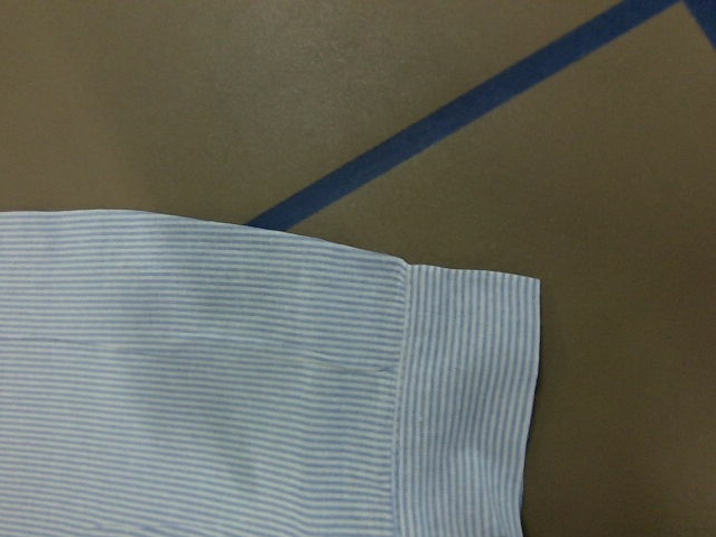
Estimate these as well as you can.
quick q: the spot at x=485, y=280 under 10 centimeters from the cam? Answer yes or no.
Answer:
No
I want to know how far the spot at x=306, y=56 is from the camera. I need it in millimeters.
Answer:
I'd say 193 millimeters.
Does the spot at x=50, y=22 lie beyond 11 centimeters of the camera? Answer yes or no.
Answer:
Yes
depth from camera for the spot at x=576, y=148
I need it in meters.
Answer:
About 0.175 meters.
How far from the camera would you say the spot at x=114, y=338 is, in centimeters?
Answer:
I'd estimate 19.6 centimeters.
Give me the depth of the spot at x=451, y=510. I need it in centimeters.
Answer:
It's roughly 16.8 centimeters from the lens.
